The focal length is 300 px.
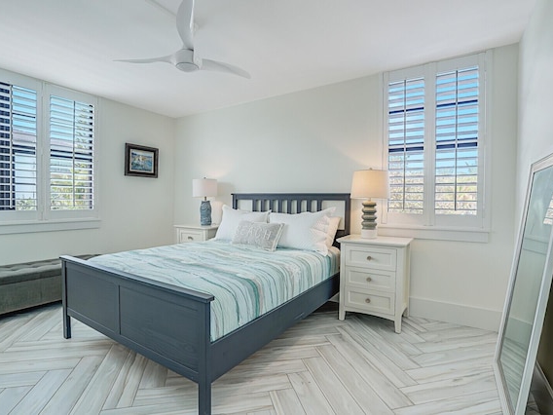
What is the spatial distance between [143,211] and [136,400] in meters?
3.49

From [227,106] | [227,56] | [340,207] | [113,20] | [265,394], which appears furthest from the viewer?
[227,106]

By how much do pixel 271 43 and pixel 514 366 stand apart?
2974mm

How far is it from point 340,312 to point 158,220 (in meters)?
3.47

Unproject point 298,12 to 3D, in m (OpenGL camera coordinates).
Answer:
(0.16, 1.48, -2.28)

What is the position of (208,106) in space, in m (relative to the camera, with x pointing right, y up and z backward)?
(-1.06, 1.58, -4.69)

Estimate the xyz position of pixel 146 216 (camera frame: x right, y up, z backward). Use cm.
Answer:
(-215, -15, -493)

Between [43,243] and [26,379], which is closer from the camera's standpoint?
[26,379]

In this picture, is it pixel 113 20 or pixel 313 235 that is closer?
pixel 113 20

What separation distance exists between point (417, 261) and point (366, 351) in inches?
48.6

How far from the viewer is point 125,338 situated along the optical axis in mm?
2083

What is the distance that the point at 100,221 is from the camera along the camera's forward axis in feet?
14.0

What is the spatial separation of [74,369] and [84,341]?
0.46 m

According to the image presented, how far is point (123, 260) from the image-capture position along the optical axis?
98.6 inches

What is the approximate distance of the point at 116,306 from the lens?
2149 millimetres

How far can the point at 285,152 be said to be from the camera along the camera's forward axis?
4.10m

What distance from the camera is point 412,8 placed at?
2257mm

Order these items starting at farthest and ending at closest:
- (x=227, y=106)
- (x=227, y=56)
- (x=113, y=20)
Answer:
1. (x=227, y=106)
2. (x=227, y=56)
3. (x=113, y=20)

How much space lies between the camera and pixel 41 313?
321 cm

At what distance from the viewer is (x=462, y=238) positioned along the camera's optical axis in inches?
119

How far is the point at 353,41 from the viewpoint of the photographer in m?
2.71

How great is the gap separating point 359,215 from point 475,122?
145 cm

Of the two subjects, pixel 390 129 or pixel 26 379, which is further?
pixel 390 129
